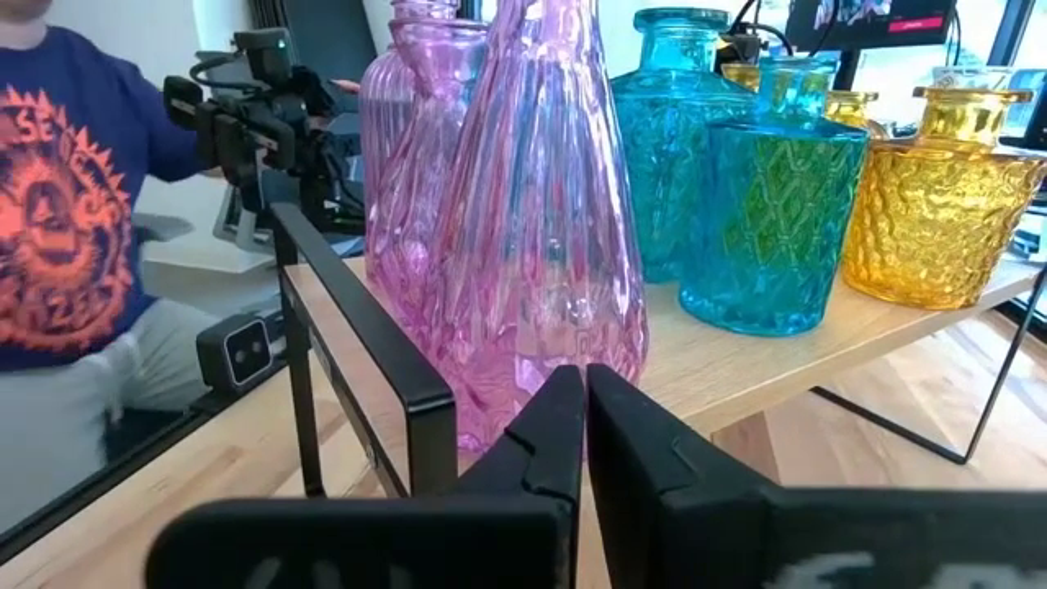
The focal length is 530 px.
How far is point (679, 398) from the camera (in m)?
0.17
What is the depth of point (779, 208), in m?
0.20
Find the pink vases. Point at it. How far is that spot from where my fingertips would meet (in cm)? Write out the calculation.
Where the fingertips would meet: pixel (585, 386), depth ≈ 10.9 cm
Pink vases: pixel (548, 231), depth ≈ 12.4 cm
Forward = object depth − fingertip depth = 12.4 − 10.9 = 1.5 cm
Right of the fingertips ≈ -0.7 cm
Down from the fingertips ≈ -3.3 cm
Total distance = √(forward² + right² + down²) = √(1.5² + (-0.7)² + (-3.3)²) = 3.7 cm
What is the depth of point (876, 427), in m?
0.41
